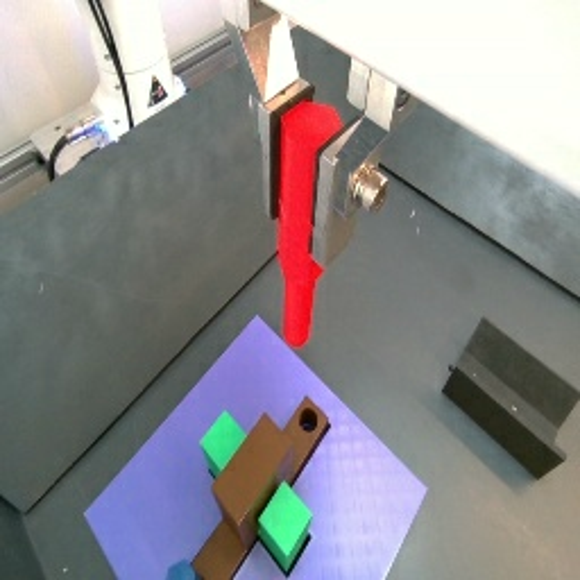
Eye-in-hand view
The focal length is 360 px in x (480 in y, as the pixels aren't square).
Q: how far pixel <218, 89> from pixel <354, 436>
Answer in inches. Format: JSON
A: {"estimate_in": 15.1}
Q: How much distance separates the camera from pixel <257, 393>? Answer in inches. Format: JSON
A: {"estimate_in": 15.2}
Q: quick check: pixel <218, 89> or pixel <306, 438> closer to cam? Format: JSON
A: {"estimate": "pixel <306, 438>"}
Q: Now determine: pixel <225, 50> or pixel <82, 558>, which is farther from the camera? Format: JSON
A: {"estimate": "pixel <225, 50>"}
Q: Find the real distance, not the image one, between pixel <225, 50> and pixel <350, 499>. Answer in inches. Format: JSON
A: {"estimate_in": 36.4}
Q: What's the z-distance of pixel <350, 499> from the camera? Answer in inches. Format: JSON
A: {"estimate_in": 13.1}
Q: i need the depth for pixel <354, 436>
Answer in inches. Format: JSON
A: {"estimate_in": 14.3}
Q: Please compute the straight-line distance between pixel <306, 438> and pixel <82, 558>. Answer in inches. Format: JSON
A: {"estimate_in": 9.7}
